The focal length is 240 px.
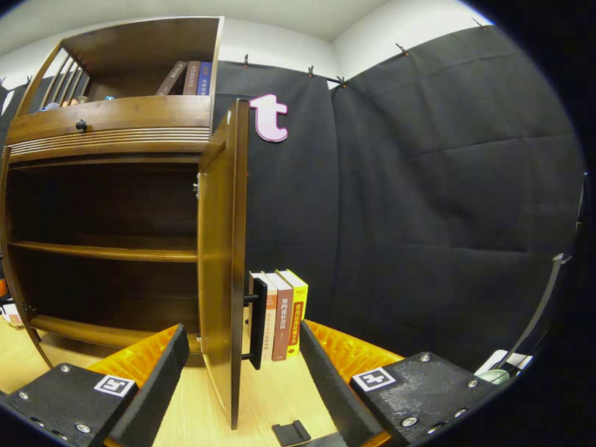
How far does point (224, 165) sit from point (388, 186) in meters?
0.92

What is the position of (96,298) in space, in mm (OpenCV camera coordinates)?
(-764, 356, 621)

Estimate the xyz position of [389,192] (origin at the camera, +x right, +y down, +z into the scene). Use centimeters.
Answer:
(41.1, -14.6, 97.8)

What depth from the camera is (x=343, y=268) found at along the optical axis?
1174mm

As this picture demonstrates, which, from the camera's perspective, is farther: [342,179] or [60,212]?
[342,179]

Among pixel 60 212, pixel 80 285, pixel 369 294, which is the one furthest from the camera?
pixel 369 294

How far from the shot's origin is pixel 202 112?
1.328 feet

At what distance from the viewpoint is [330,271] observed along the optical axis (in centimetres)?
120.8

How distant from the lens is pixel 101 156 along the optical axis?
32.6 centimetres

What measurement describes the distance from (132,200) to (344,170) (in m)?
1.02

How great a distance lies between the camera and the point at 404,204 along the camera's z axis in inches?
35.62

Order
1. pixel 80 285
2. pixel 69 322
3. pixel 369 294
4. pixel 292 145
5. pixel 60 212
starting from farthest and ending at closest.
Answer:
pixel 292 145, pixel 369 294, pixel 80 285, pixel 60 212, pixel 69 322

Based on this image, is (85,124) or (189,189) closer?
(85,124)

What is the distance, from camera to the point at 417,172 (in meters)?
0.85

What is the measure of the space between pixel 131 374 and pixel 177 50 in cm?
100.8

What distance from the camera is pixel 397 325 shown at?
2.735ft

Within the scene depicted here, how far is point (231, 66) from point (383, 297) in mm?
1543

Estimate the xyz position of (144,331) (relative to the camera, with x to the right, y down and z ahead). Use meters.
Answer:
(-0.422, 0.373, 0.508)

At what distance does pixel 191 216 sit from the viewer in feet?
2.55

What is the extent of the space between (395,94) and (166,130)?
3.497 feet

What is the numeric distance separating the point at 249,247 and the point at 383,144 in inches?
33.23

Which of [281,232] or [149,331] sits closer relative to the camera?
[149,331]

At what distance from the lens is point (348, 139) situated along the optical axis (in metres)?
1.20
